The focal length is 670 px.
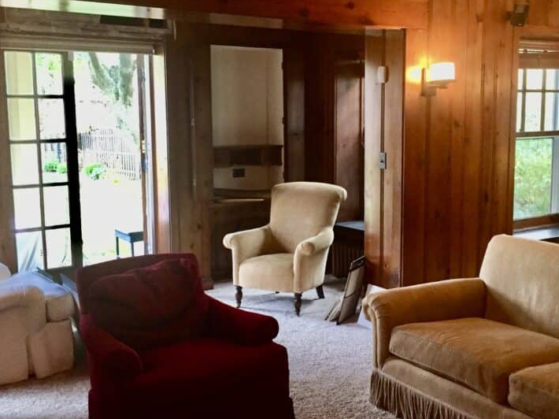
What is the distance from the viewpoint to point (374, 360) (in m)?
3.45

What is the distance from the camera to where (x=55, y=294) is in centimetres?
399

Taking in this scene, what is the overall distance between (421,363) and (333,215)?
7.33 ft

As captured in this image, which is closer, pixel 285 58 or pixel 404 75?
pixel 404 75

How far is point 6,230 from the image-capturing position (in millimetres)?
5149

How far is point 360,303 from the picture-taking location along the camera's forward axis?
16.3 ft

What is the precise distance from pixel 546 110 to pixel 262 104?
2.67 metres

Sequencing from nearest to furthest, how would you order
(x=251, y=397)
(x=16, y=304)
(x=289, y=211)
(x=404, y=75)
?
(x=251, y=397)
(x=16, y=304)
(x=404, y=75)
(x=289, y=211)

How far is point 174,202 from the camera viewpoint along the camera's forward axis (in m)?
5.63

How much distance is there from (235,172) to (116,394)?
12.9 ft

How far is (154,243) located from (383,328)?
3032mm

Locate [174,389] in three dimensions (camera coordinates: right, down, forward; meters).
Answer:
(-0.44, 0.75, 2.83)

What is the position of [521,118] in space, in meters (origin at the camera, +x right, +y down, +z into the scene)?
(2.08, -0.78, 5.68)

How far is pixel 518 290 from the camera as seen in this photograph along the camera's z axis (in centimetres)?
344

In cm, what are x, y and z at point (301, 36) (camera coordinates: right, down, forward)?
(21, -159, 618)

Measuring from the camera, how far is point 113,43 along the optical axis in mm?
5308

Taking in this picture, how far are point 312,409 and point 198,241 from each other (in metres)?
2.56

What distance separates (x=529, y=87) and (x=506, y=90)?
0.74m

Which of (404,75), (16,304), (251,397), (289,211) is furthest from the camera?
(289,211)

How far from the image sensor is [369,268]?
4974mm

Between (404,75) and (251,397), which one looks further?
(404,75)

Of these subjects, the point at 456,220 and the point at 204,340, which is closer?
the point at 204,340

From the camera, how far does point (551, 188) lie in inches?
233
